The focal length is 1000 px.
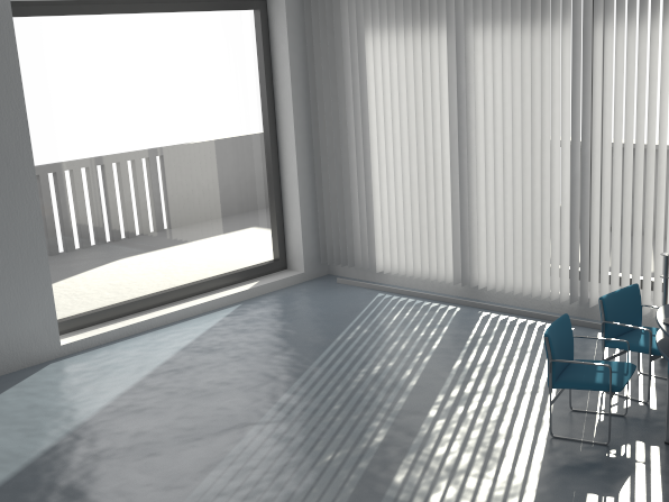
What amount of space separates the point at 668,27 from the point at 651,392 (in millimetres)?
2900

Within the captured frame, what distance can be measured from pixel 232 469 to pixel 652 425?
110 inches

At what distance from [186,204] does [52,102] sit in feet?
5.66

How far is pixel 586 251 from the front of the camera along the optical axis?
8.72 metres

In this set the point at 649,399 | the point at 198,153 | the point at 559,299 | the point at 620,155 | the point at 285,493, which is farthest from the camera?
the point at 198,153

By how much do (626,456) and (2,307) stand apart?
514cm

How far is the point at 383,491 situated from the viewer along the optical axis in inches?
229

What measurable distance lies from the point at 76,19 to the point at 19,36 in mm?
577

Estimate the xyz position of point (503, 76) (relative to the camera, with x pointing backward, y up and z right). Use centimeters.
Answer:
(-888, 154, 150)

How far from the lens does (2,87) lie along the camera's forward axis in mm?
8148

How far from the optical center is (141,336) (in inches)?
363

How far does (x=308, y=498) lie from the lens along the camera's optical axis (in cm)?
580

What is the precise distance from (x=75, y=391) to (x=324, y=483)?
276 cm

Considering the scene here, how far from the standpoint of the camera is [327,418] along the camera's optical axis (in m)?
6.99

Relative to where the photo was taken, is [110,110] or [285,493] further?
[110,110]

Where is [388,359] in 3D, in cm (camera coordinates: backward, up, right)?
(-814, -90, 45)

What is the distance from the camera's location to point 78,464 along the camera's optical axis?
6.50 m

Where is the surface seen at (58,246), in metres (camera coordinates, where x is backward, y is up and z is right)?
(-9.03, 0.03, -2.45)

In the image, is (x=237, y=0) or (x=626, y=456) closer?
(x=626, y=456)

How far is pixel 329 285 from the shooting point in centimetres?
1063

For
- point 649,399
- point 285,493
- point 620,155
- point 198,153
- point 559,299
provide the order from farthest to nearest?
1. point 198,153
2. point 559,299
3. point 620,155
4. point 649,399
5. point 285,493

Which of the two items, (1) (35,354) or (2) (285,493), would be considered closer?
(2) (285,493)

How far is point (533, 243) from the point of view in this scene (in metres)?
9.01
